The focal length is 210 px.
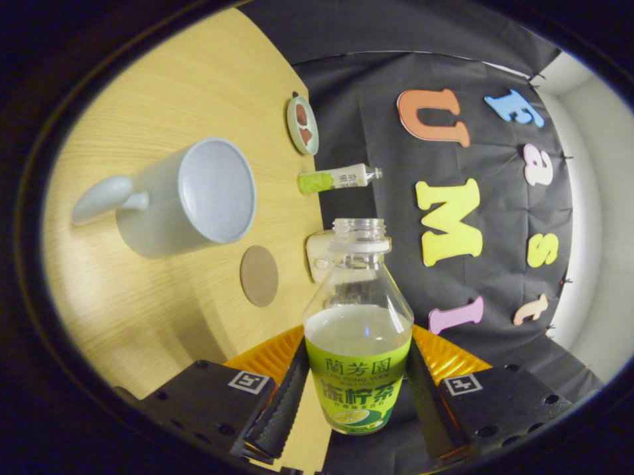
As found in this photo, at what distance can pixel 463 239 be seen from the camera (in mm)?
703

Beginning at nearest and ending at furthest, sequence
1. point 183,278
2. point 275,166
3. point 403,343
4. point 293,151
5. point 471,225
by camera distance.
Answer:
1. point 403,343
2. point 183,278
3. point 275,166
4. point 293,151
5. point 471,225

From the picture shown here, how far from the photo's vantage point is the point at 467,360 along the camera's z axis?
6.8 centimetres

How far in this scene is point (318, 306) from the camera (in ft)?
0.35

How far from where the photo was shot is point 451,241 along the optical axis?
71.1 centimetres

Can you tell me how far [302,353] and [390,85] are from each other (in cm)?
94.4

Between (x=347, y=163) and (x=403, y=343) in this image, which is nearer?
(x=403, y=343)

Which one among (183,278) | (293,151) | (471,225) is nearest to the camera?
(183,278)

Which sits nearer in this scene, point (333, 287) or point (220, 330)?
point (333, 287)

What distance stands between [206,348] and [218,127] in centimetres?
30.4

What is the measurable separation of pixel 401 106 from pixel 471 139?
33.2 cm

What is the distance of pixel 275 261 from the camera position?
39.7cm

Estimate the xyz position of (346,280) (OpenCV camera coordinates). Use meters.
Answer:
(0.014, 0.025, 0.105)

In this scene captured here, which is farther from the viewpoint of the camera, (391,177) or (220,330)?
(391,177)

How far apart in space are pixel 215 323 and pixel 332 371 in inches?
6.42

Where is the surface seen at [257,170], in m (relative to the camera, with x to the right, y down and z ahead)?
(-0.112, -0.138, 0.361)

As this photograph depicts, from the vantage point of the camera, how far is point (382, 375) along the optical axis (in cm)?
8.6

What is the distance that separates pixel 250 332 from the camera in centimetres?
26.0

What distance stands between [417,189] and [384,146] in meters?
0.22

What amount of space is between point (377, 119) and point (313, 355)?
2.671 ft

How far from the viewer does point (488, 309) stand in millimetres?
698

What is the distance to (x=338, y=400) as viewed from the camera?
0.09 m

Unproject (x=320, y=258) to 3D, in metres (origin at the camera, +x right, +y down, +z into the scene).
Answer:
(0.007, 0.054, 0.482)
